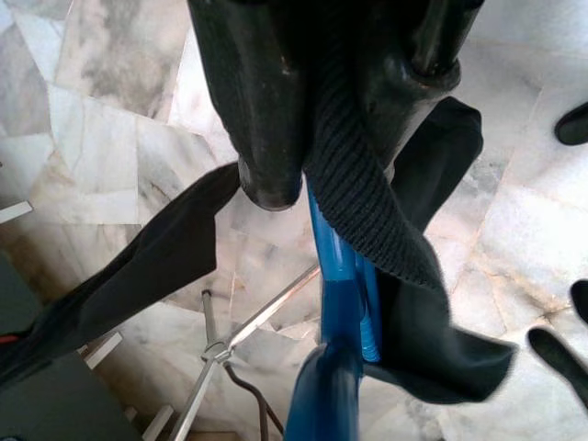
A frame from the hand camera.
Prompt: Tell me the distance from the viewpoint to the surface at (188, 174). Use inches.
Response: 41.5 in

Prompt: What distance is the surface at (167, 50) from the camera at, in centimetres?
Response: 91.3 cm

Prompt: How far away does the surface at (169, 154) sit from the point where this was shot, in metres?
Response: 1.047 m

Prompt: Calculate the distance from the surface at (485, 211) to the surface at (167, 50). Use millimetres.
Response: 857 mm

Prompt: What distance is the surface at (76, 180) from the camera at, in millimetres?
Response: 1215 mm

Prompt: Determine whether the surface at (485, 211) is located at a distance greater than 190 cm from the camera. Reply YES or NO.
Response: NO

